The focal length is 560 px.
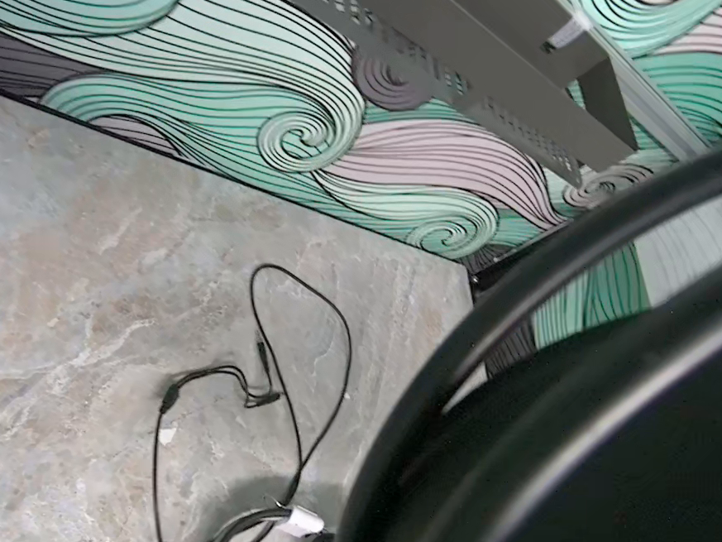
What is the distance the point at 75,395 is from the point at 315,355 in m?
0.291

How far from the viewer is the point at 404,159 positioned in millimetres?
776

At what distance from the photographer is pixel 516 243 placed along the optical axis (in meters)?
1.008

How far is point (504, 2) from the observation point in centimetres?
53.1

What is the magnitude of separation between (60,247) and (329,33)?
33.8cm

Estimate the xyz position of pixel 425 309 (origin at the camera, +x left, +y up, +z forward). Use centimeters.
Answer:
(-10.1, -6.2, 89.3)

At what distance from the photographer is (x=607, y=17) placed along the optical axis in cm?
61.1

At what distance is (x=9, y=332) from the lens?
476 millimetres

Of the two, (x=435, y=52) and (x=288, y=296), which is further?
(x=288, y=296)

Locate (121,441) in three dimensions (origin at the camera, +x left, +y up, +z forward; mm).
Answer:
(225, -150, 502)

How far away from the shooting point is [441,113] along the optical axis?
2.338 feet

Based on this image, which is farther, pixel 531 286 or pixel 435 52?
pixel 435 52

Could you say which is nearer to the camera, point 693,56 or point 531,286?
point 531,286

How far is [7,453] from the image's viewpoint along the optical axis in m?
0.439

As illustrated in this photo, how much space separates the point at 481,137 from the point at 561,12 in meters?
0.220

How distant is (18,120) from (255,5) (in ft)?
0.856

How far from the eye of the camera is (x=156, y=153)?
0.654 m
